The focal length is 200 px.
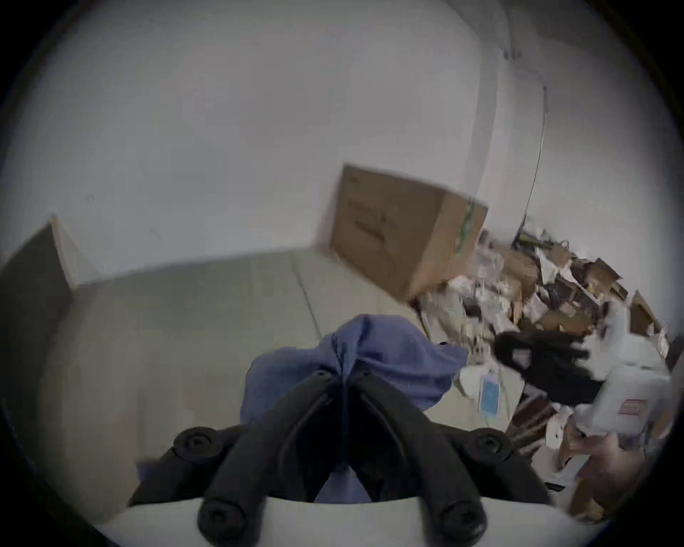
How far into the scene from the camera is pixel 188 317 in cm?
49.5

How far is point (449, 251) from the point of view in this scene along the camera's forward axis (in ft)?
2.601

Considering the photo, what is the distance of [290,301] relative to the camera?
2.210 feet

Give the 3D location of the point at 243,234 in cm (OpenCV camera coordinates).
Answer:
(-46.8, -18.8, 87.3)

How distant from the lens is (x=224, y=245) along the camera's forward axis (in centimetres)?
84.3

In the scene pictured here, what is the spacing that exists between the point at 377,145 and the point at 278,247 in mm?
804

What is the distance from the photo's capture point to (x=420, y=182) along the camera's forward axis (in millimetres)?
637

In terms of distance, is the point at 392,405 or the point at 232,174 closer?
the point at 392,405

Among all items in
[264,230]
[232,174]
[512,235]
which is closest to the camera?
[232,174]

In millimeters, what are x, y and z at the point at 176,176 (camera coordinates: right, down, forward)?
(-658, -388, 563)

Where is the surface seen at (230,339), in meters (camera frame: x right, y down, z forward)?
(-0.304, 0.177, 0.479)

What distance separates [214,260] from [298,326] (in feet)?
1.802

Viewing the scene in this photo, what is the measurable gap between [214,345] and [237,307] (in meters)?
0.165

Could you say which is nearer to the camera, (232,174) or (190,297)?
(190,297)

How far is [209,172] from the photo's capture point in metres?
0.641

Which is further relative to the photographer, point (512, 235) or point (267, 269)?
point (512, 235)

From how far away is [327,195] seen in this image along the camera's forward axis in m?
1.021

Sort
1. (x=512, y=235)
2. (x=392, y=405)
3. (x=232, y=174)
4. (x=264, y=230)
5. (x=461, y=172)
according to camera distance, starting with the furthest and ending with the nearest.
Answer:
(x=512, y=235)
(x=461, y=172)
(x=264, y=230)
(x=232, y=174)
(x=392, y=405)

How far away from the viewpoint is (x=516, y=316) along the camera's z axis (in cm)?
87.5

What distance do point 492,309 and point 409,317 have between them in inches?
13.70

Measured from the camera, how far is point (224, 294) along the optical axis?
629mm

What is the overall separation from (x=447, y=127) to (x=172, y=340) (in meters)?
2.034

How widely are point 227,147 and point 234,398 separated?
865mm
